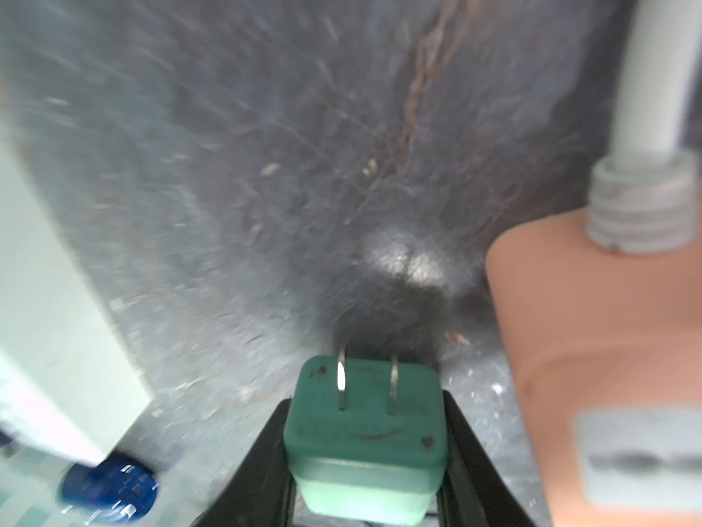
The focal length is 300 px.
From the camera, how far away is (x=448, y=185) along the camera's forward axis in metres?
0.064

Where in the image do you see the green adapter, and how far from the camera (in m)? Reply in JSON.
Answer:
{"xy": [363, 455], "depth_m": 0.066}

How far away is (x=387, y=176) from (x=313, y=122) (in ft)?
0.064

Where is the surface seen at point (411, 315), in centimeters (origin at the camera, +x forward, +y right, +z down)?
(8.7, 1.8, 1.4)

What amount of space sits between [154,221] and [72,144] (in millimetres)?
27

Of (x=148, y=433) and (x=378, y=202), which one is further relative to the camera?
(x=148, y=433)

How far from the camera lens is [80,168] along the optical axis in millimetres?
88

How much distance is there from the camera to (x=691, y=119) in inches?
1.87

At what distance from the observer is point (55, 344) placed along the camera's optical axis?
11.1cm

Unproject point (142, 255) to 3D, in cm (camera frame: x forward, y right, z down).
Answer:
(10.3, -7.1, -0.3)

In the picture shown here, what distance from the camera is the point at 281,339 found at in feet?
0.365

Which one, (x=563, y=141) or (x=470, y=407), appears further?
(x=470, y=407)

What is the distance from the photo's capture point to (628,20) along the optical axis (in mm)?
43

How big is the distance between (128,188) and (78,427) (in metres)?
0.104

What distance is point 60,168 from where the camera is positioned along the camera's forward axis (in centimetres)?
8.9

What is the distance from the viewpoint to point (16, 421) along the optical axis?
0.134 metres

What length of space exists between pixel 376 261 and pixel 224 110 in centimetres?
4.9

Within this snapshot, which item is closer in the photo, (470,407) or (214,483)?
(470,407)
